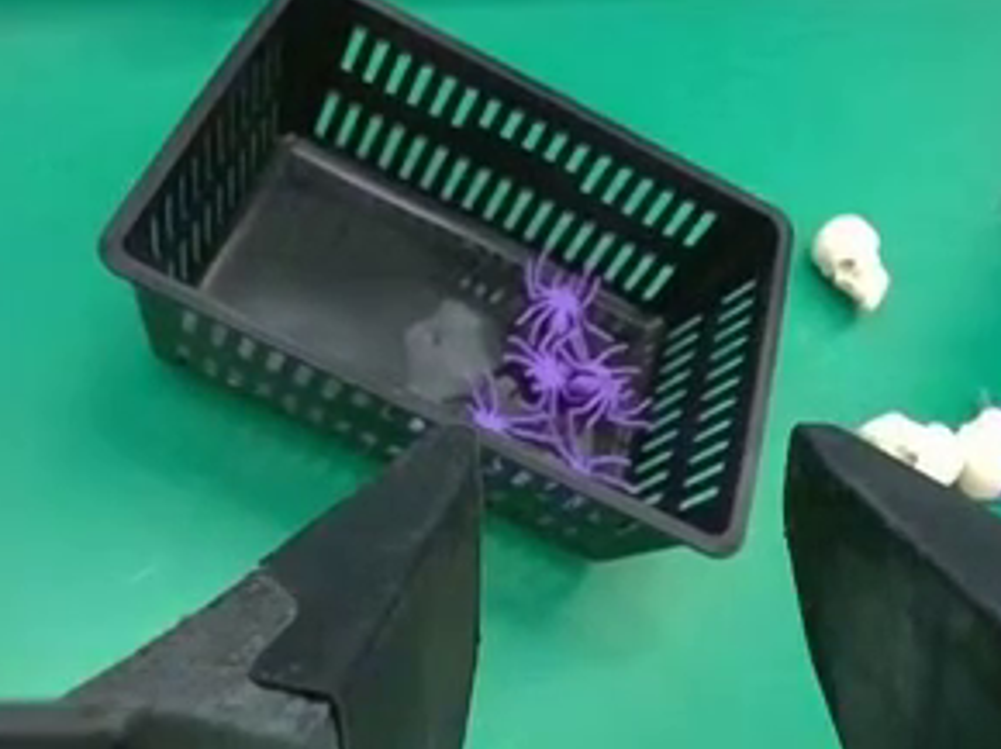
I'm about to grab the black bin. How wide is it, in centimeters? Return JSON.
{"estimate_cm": 10.8}
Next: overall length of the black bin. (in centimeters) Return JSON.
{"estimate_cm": 16.0}
